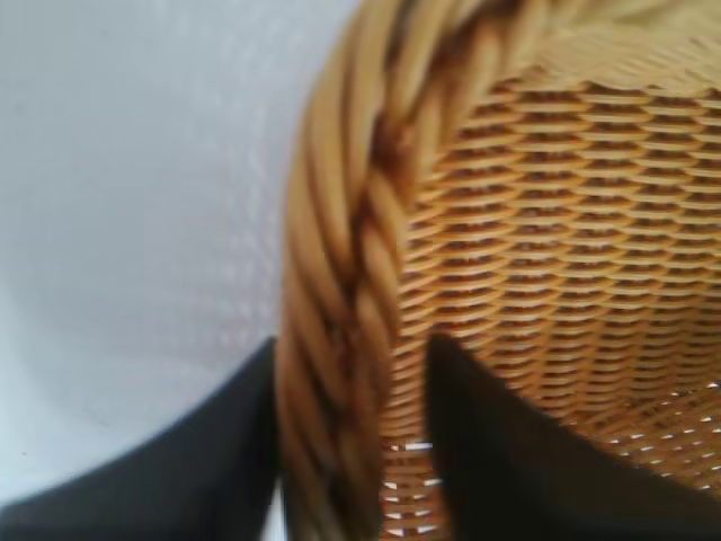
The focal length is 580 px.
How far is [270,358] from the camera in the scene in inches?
4.15

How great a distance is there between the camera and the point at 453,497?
0.330 ft

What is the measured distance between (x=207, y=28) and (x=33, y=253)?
6.5 cm

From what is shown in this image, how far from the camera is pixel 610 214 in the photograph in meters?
0.17

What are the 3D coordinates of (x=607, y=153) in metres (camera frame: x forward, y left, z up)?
(0.162, -0.067, 0.028)

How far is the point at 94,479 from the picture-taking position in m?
0.07

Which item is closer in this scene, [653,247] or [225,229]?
[225,229]

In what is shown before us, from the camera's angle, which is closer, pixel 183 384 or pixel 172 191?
pixel 172 191

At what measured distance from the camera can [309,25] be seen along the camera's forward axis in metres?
0.14

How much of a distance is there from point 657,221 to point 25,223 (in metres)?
0.17

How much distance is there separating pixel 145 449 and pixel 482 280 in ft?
0.36

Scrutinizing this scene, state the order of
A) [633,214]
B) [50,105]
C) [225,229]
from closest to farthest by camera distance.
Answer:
[50,105], [225,229], [633,214]

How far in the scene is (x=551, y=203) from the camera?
16.3cm

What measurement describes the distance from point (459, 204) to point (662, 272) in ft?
0.26

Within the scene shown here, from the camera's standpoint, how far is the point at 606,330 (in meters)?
0.19

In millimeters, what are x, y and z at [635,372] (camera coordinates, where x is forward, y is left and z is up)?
(196, -90, -39)

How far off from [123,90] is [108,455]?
10.0 centimetres

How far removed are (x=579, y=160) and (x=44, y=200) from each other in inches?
5.30

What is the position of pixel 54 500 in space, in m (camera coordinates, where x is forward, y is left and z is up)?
(0.061, 0.032, -0.025)

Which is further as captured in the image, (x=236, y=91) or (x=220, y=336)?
(x=220, y=336)

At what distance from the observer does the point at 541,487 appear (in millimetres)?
63

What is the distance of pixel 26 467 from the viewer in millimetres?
155

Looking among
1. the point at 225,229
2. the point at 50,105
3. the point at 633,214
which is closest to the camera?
the point at 50,105
